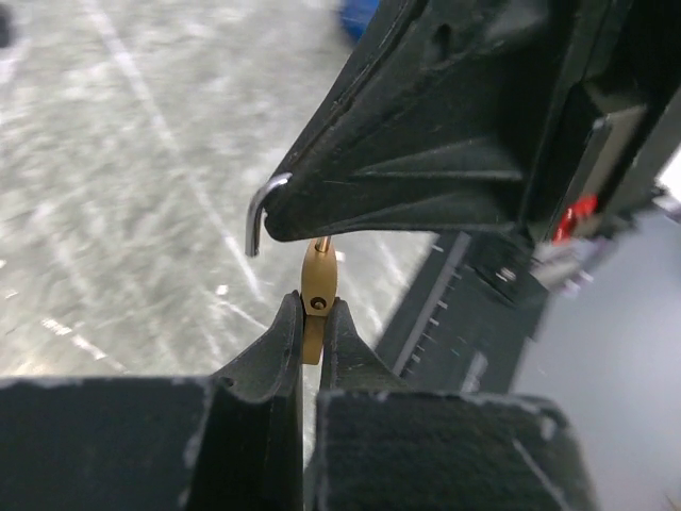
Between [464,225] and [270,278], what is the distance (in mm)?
234

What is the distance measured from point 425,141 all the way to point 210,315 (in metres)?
0.247

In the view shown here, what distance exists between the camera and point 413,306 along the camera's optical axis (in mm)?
398

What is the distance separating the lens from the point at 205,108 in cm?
34.9

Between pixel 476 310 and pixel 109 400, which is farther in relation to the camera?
pixel 476 310

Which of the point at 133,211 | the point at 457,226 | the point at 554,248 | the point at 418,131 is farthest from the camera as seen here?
the point at 554,248

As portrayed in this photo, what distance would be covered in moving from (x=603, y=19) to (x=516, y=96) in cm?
2.6

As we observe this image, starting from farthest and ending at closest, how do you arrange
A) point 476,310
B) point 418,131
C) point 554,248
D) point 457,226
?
point 554,248 → point 476,310 → point 457,226 → point 418,131

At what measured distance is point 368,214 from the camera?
0.134 m

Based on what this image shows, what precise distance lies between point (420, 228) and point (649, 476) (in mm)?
568

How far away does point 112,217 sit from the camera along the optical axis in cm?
29.9

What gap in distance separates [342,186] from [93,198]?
0.249m

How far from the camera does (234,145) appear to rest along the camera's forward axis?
35.3cm

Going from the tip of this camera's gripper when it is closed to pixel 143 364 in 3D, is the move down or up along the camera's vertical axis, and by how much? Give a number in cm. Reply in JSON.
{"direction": "down", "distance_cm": 5.6}

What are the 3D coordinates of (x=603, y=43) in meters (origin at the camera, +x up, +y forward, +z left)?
(0.041, 0.078, -0.050)

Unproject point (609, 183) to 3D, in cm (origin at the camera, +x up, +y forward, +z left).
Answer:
(1.8, 10.1, -6.6)

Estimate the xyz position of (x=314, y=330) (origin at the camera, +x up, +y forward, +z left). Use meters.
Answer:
(-0.019, 0.109, 0.006)

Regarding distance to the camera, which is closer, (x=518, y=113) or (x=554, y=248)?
(x=518, y=113)

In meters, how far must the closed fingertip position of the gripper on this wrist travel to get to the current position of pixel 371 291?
0.235

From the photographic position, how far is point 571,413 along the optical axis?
45.8cm

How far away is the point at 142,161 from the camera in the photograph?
0.316m

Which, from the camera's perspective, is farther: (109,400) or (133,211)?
(133,211)

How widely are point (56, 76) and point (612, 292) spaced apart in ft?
2.095

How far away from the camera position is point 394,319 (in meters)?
0.385

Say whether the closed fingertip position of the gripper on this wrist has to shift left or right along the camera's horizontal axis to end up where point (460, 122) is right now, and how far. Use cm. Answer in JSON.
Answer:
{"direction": "right", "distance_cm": 3.7}

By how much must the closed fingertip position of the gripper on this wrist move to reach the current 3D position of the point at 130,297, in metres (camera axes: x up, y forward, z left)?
(-0.010, 0.143, 0.141)

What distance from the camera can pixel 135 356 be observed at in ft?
0.939
